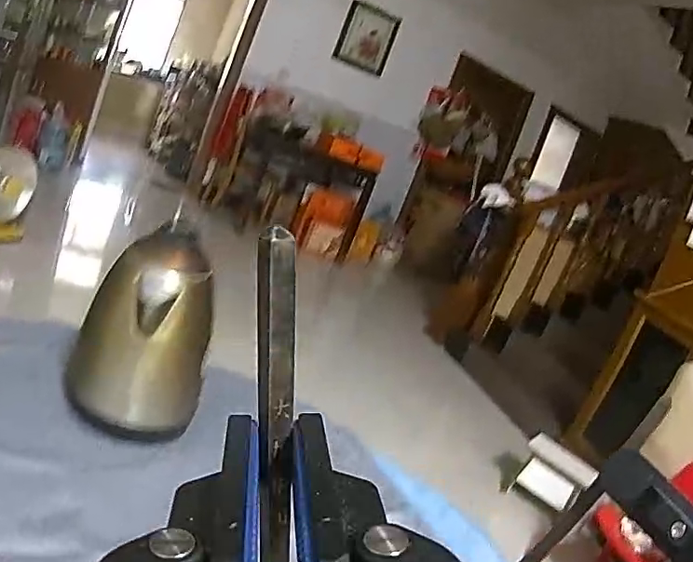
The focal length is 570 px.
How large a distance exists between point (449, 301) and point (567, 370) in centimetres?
90.2

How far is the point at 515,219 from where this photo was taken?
3.189 metres

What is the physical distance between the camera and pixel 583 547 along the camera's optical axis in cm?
177.9

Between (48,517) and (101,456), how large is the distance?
115 mm

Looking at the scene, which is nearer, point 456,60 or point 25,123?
point 25,123

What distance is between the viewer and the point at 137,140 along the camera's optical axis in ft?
15.348

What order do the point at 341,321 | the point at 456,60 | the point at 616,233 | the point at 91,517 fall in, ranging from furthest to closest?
the point at 456,60 > the point at 616,233 > the point at 341,321 > the point at 91,517

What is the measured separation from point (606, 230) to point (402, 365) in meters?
1.723

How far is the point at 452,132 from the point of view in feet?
16.748

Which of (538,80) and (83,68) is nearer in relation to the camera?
(83,68)

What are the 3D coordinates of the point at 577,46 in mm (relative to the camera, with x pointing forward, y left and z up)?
(5218, -2450, 2371)

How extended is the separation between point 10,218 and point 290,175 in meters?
2.493

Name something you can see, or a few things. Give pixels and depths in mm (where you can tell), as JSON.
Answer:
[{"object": "thin metal chopstick", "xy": [277, 316]}, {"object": "brass-coloured kettle", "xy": [146, 335], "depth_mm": 540}]

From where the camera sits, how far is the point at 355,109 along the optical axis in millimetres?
4766

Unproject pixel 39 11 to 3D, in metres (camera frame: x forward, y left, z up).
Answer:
(2.991, 1.908, 1.758)

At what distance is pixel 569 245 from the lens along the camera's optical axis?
11.127 ft

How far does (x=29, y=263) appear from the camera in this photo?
7.116 ft

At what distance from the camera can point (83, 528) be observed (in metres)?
0.427
